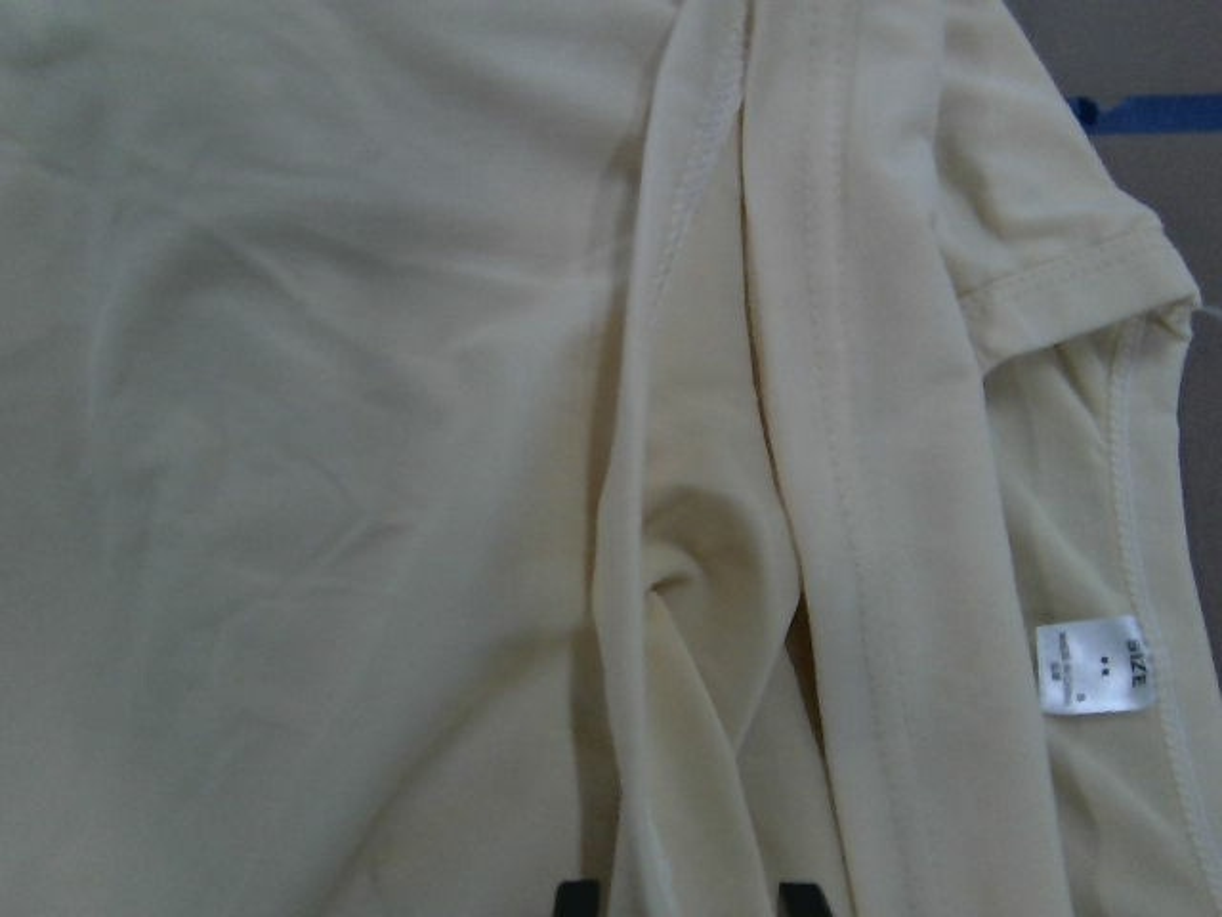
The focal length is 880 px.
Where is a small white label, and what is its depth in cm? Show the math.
Position in the image: (1096, 669)
Edge pixels: (1040, 672), (1150, 661)
Size in pixels = √((1150 − 1040)² + (672 − 661)²) = 111 px
Real size ≈ 2.5 cm
Depth = focal length × real size ÷ size in pixels = 880 × 2.5 ÷ 111 = 19.8 cm
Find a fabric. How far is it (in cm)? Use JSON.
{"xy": [575, 430], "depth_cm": 19.2}
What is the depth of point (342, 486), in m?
0.191
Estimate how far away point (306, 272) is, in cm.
20.4
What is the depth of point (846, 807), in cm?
18.4
